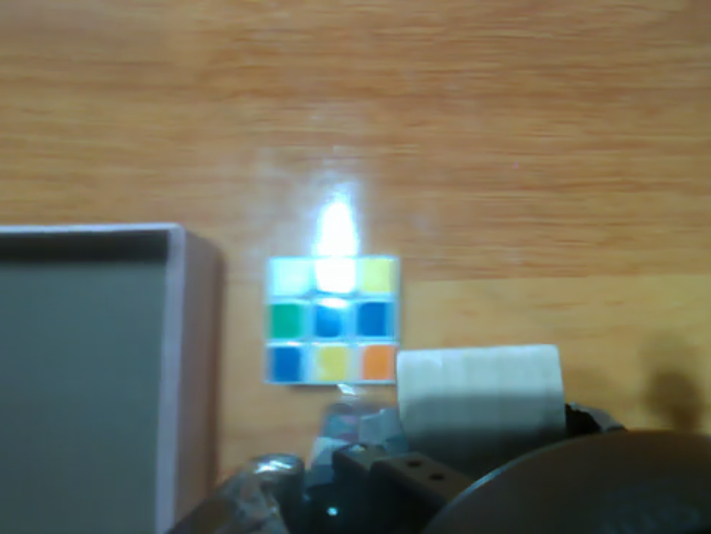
Question: Quick one: depth of the spot at [150, 433]?
Answer: 335 millimetres

Question: Between the puzzle cube near [332, 321] and the spot at [661, 251], how much farther out is the latter?
Answer: 57 millimetres

Question: Range to the box wall near [199, 370]?
Answer: 314 millimetres

Question: Range to the spot at [22, 168]?
Answer: 350 millimetres

Question: distance camera the spot at [150, 275]
Answer: 342 millimetres

Question: Distance from the box wall near [199, 370] to the puzzle cube near [332, 321]?
Answer: 75 millimetres

Question: Depth reading at the spot at [421, 202]?
Answer: 345 millimetres

Question: How far away from the viewer does the spot at [514, 198] sit?
Answer: 345 millimetres

